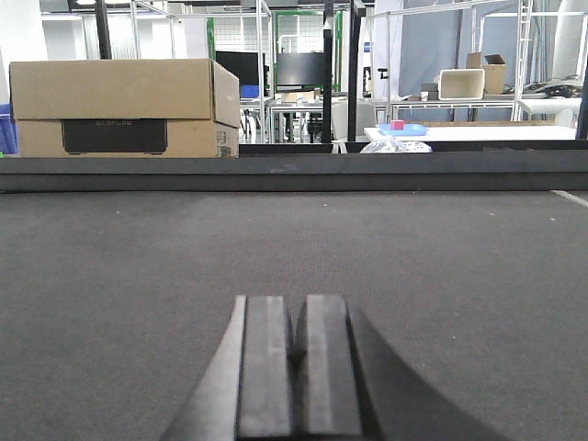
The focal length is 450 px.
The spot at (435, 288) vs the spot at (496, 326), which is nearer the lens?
The spot at (496, 326)
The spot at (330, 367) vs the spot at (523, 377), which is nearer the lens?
The spot at (330, 367)
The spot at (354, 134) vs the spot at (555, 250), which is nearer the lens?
The spot at (555, 250)
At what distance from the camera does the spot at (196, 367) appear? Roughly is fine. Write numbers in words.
Thirty-nine centimetres
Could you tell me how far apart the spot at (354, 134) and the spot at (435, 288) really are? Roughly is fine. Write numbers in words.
One hundred forty-eight centimetres
